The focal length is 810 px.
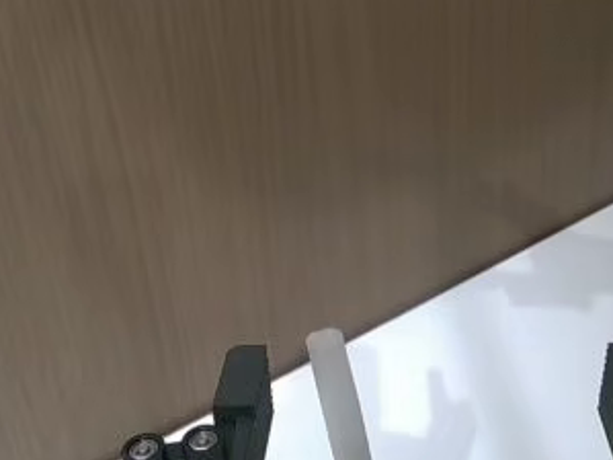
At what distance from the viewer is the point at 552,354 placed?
1.666 feet

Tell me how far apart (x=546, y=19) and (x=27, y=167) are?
0.37 m

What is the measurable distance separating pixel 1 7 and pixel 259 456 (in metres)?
0.26

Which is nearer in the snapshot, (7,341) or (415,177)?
(7,341)

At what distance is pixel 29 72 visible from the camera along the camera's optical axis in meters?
0.37

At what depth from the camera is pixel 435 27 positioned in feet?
1.65

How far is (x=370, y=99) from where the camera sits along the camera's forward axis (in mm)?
491

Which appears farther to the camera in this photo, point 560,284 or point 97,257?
point 560,284

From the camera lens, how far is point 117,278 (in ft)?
1.42

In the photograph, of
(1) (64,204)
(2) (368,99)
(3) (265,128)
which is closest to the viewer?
(1) (64,204)

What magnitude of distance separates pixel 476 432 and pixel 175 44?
266 mm

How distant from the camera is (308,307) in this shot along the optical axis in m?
0.52

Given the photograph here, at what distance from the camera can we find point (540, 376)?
1.604 feet

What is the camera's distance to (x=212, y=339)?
483 millimetres

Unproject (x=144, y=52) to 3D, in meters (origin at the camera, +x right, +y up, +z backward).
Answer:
(-0.077, 0.086, -0.399)

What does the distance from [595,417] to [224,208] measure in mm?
243

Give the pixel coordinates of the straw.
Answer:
[347,434]

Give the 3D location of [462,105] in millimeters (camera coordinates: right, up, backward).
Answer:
(106, 84, -540)
